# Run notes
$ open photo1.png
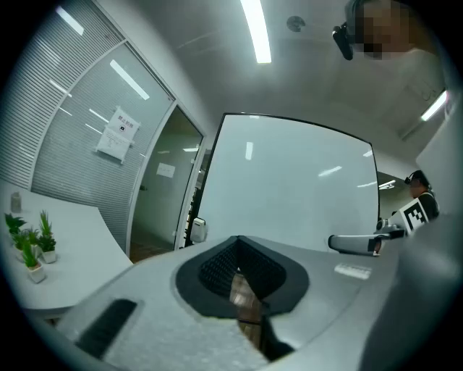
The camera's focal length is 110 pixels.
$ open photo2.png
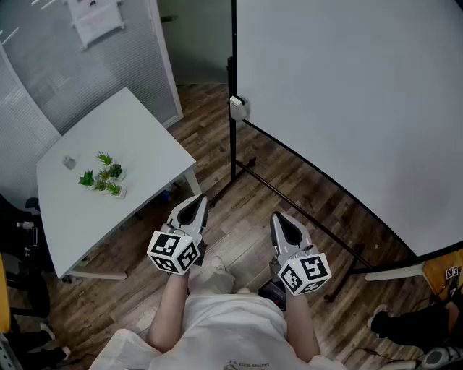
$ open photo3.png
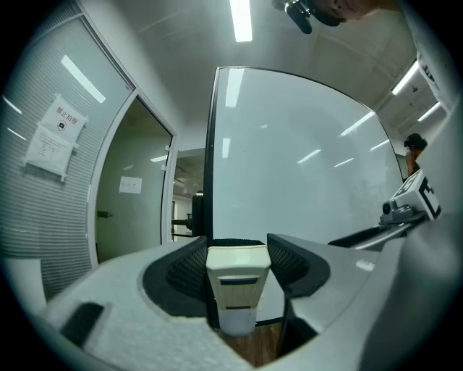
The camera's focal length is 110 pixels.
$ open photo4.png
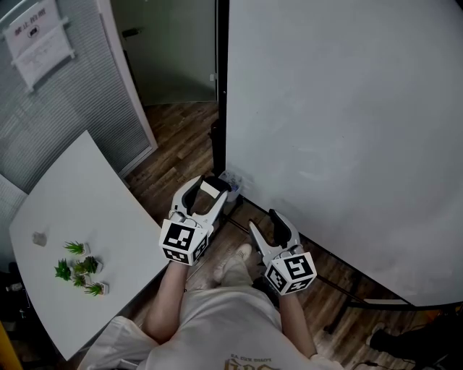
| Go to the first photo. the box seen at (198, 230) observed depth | 490 mm |
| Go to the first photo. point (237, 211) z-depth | 543 mm |
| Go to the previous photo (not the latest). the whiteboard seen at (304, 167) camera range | 236 mm |
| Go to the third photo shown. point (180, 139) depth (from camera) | 1679 mm |
